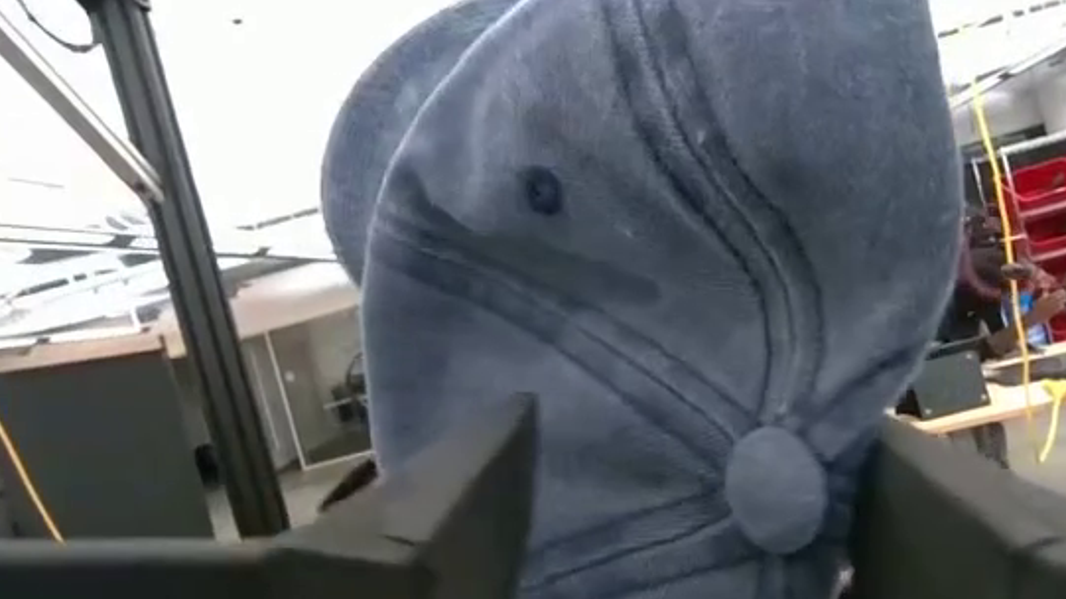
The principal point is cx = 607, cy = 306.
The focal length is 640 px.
<question>How is the top button positioned relative to the camera? Give its x, y, z in centimetres, where the axes are x right, y down, z forward.</question>
<answer>2.4, 2.5, 8.9</answer>
<question>Locate the crown in 3D relative to the camera. Output x, y, z in centimetres, where the axes are x right, y down, z forward.</question>
<answer>0.9, -1.0, 9.8</answer>
